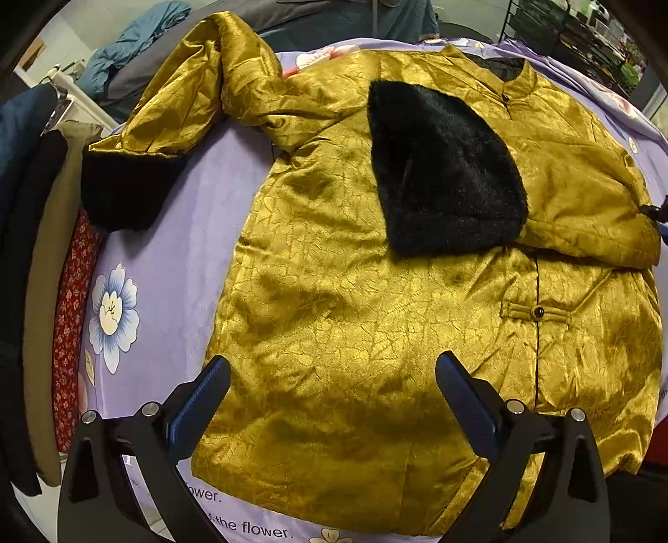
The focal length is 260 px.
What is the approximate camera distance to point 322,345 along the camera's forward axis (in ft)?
0.60

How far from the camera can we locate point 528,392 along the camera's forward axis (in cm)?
14.9

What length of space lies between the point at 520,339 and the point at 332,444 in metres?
0.17

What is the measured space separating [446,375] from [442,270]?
0.10m

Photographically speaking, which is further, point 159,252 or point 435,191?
point 159,252

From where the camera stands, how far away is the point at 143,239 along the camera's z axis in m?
0.25

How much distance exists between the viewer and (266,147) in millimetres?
252

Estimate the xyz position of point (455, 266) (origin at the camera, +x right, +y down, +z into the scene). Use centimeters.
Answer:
(9.4, -1.1, 18.3)

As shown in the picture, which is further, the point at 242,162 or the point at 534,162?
the point at 242,162

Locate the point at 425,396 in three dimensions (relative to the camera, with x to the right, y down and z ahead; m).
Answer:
(0.066, 0.083, 0.163)

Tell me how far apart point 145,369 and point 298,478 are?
0.653 ft

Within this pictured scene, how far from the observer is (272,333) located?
7.33 inches

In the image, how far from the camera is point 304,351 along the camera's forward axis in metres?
0.18

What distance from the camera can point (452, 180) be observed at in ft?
0.50

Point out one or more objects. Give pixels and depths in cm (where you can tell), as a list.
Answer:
- lilac bed sheet [180, 233]: 24.3 cm
- red patterned cloth [69, 326]
- gold satin jacket [354, 326]: 18.4 cm

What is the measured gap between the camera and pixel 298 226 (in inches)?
7.66

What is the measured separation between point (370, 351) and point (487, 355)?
92mm

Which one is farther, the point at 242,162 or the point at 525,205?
the point at 242,162
